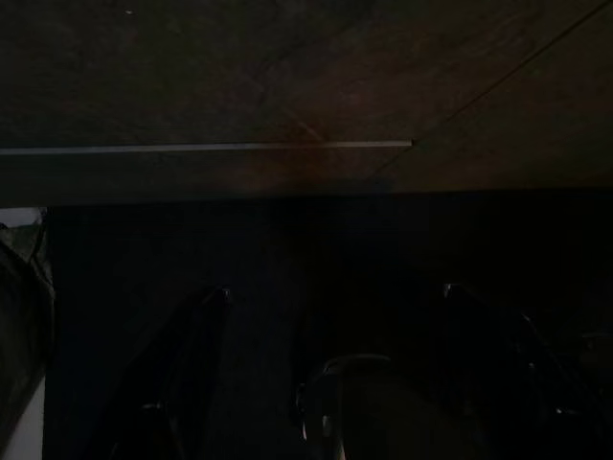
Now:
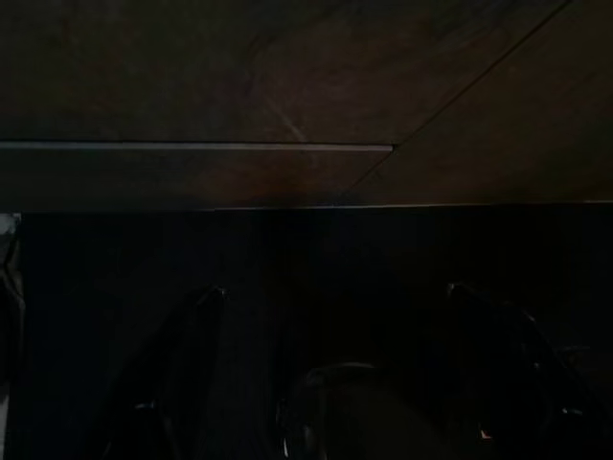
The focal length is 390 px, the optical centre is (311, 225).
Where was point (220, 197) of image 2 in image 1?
[239, 188]
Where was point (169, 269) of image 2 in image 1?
[191, 256]
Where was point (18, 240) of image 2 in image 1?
[45, 231]
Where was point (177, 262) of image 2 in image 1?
[199, 248]
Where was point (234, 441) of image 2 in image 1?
[256, 419]
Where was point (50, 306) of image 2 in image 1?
[80, 291]
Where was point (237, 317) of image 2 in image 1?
[257, 302]
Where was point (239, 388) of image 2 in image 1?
[261, 370]
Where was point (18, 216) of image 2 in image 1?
[44, 208]
